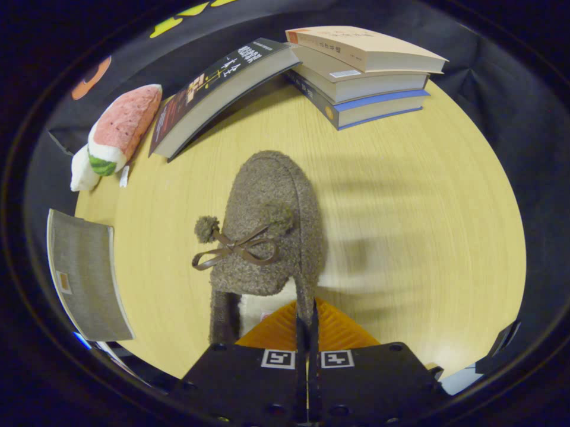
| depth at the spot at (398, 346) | 5.3 centimeters |
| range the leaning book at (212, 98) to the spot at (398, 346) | 31.5 centimeters |
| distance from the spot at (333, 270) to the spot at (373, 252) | 4.4 centimeters |
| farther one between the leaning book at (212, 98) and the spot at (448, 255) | The leaning book at (212, 98) |
